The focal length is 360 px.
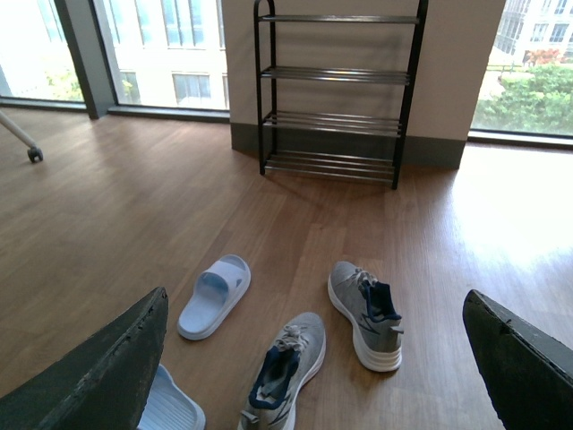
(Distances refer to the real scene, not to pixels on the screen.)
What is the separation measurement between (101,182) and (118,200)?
172 mm

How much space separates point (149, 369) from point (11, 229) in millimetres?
1237

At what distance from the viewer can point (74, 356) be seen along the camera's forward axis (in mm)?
72

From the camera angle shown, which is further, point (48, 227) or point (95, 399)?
point (48, 227)

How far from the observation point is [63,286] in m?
0.85

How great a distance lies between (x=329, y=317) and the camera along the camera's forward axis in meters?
0.76

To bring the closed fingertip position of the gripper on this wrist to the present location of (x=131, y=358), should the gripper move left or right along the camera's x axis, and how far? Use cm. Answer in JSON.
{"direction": "left", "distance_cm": 4.3}

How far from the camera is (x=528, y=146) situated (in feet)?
5.23

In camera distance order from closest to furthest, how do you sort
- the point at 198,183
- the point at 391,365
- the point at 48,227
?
the point at 391,365 → the point at 48,227 → the point at 198,183

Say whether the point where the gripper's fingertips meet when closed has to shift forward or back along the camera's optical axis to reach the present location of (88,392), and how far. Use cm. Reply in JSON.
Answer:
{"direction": "back", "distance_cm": 3.5}

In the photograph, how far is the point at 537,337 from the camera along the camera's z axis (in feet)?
0.26

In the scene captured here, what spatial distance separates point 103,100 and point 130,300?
5.224 ft

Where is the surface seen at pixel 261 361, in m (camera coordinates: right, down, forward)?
(-0.048, 0.271, 0.678)

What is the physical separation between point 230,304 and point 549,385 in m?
0.73

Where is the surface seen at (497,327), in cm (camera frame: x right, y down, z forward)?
(5.1, 2.6, 8.5)

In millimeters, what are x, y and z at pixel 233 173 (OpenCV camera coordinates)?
(-205, -175, 1364)

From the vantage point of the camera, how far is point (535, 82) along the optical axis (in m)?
1.57

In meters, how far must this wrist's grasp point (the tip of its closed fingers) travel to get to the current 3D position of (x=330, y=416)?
0.58

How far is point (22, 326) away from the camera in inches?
29.57

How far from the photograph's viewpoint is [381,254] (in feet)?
3.08

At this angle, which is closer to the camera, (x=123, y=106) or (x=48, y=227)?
(x=48, y=227)

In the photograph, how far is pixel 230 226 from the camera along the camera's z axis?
105.6cm

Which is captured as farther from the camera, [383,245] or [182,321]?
[383,245]

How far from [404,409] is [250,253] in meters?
0.51

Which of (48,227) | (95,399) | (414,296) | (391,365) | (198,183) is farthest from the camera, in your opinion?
(198,183)

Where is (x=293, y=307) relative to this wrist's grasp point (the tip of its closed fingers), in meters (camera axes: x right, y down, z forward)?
(0.006, 0.173, 0.689)

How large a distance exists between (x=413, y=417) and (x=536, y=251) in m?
0.65
